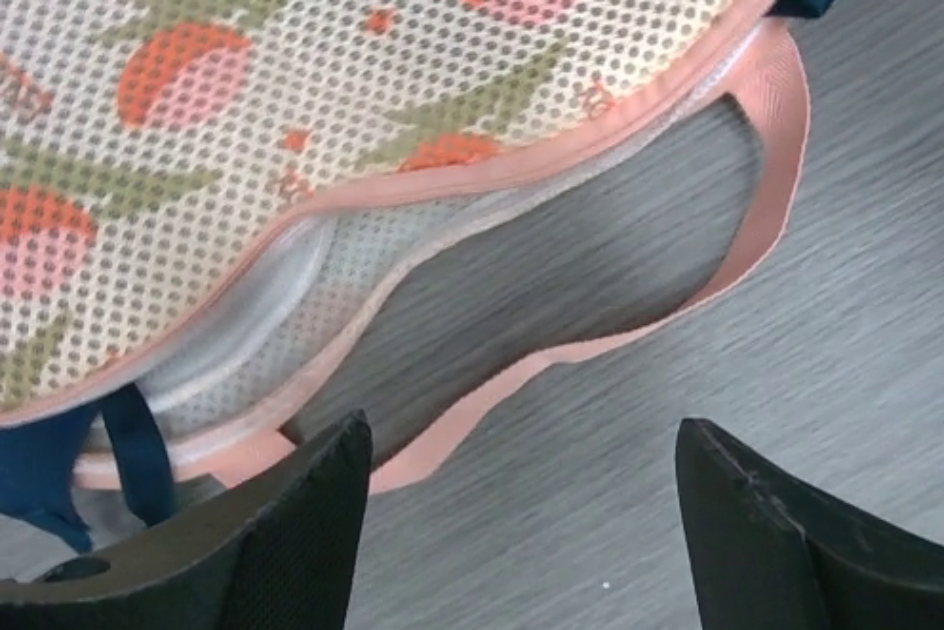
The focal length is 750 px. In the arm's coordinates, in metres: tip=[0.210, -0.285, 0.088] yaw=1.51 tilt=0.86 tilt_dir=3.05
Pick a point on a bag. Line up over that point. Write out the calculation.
Bag: at (231, 103)
Spot straight below the gripper: (524, 398)
Offset right in the picture: about -0.063 m
Offset up in the picture: about 0.068 m
Picture right, in the arm's axes = (cos(yaw), sin(yaw)) = (cos(1.51), sin(1.51)) = (0.061, 0.998)
Picture up, in the arm's axes = (-sin(yaw), cos(yaw)) = (-0.998, 0.061)
Move = offset right * picture right + offset up * picture up = -0.063 * (0.061, 0.998) + 0.068 * (-0.998, 0.061) = (-0.072, -0.059) m
Target = tip + move = (0.210, -0.285) + (-0.072, -0.059) = (0.138, -0.344) m
Distance to move = sqrt((-0.072)^2 + (-0.059)^2) = 0.093 m
Lined up to begin with (within 0.02 m)? 0.093 >= 0.02, so no
